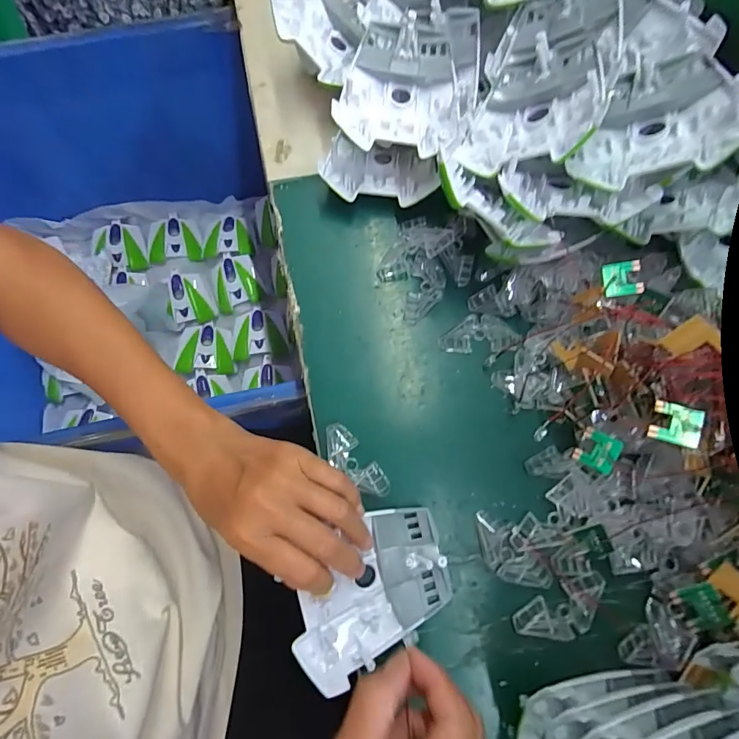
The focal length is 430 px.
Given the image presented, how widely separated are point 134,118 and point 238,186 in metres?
0.185

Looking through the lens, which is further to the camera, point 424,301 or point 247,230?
point 247,230

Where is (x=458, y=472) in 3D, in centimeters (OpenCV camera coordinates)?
(6.9, 7.9, 32.9)

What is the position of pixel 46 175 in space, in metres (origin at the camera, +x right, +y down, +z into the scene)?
(-0.500, -0.300, 0.661)

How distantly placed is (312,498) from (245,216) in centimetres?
68.7

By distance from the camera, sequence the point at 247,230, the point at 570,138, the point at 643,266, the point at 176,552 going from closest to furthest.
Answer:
the point at 570,138
the point at 643,266
the point at 176,552
the point at 247,230

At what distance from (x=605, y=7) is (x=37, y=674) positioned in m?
0.558

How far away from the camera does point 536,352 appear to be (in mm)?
335

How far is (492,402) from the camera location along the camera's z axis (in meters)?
0.340

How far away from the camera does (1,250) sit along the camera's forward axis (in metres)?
0.288

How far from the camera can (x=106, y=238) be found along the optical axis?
30.06 inches

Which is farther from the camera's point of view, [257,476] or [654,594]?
[654,594]

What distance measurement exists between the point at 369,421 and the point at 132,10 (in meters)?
0.644

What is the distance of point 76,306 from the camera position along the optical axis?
301 mm

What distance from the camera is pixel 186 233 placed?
0.777 metres

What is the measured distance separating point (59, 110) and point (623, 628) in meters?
0.849

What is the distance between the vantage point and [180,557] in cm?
36.1

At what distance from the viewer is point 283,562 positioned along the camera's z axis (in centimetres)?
24.3

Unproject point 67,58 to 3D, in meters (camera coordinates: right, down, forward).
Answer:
(-0.365, -0.376, 0.516)

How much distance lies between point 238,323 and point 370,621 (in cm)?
57.5

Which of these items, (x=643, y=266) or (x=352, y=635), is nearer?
(x=352, y=635)

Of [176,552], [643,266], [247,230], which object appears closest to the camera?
[643,266]

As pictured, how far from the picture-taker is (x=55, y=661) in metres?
0.254
